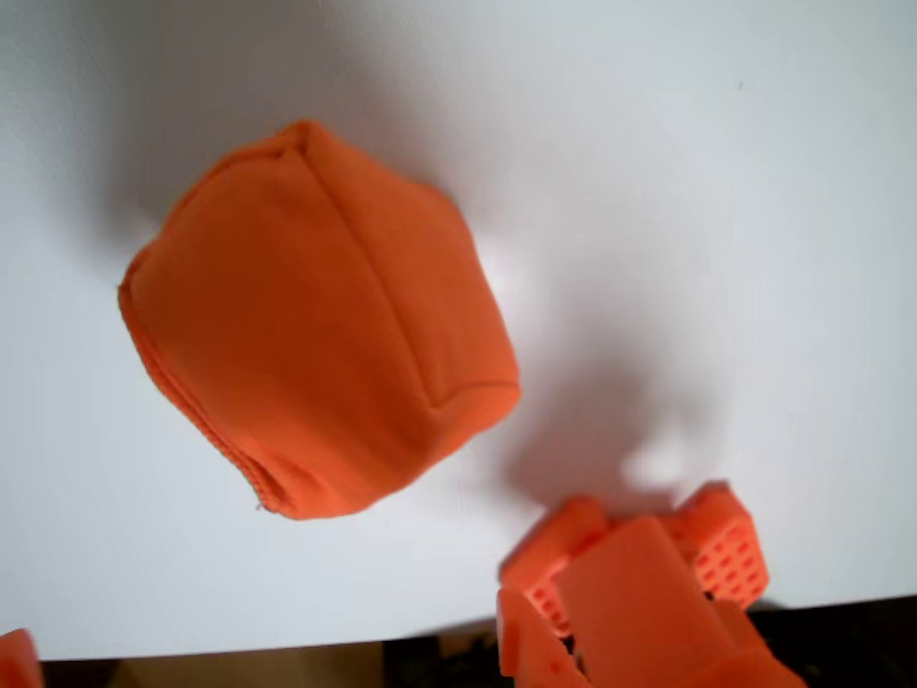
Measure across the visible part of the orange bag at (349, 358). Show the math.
Physical size ≈ 6.5 cm
Endpoints: (216, 167), (424, 467)
Size in the image = sqrt((424 - 216)^2 + (467 - 167)^2) = 365 px
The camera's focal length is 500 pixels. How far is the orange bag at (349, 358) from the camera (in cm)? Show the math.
Distance from the camera = focal length * physical size / size in the image = 500 * 6.5 / 365 = 8.9 cm
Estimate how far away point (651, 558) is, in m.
0.151
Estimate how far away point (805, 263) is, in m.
0.147
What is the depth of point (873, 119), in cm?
13.0
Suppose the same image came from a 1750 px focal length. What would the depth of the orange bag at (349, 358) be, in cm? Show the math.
Distance from the camera = focal length * physical size / size in the image = 1750 * 6.5 / 365 = 31.2 cm
